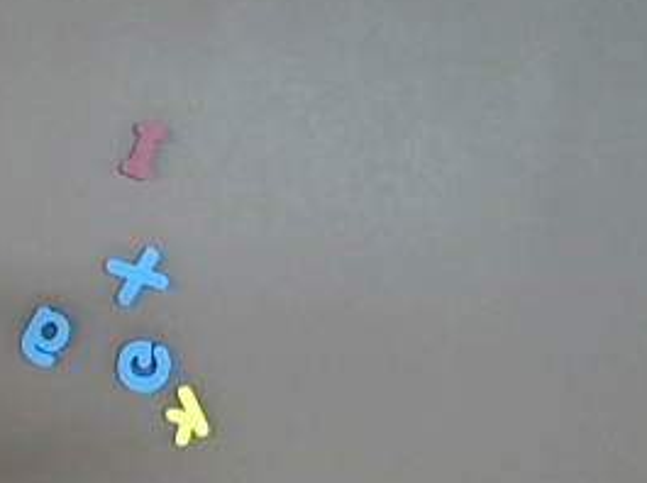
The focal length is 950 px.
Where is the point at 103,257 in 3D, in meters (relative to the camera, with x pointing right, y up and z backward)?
(-0.130, -0.009, -0.552)

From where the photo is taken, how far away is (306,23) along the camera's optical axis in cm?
56.6

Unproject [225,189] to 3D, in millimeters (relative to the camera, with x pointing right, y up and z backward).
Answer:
(-58, 30, -563)

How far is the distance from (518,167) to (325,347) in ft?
0.509

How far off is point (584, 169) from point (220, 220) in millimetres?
218

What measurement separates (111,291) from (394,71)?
0.682 ft

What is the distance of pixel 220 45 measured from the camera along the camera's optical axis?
558 millimetres

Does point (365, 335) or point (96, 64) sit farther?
point (365, 335)

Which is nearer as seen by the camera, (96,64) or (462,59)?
(96,64)

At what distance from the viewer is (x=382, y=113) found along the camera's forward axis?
0.577 meters

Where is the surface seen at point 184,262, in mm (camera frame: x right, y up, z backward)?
(-83, -12, -561)

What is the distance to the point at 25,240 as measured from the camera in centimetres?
54.3

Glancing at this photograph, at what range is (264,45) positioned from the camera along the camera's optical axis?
0.563 m

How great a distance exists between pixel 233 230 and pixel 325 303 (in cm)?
7.1

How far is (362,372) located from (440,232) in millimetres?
95

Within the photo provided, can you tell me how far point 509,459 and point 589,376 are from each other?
0.071 metres

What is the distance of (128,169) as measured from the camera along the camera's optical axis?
549mm

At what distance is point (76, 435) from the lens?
0.554m

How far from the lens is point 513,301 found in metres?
0.598

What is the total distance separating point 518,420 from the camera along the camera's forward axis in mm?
602
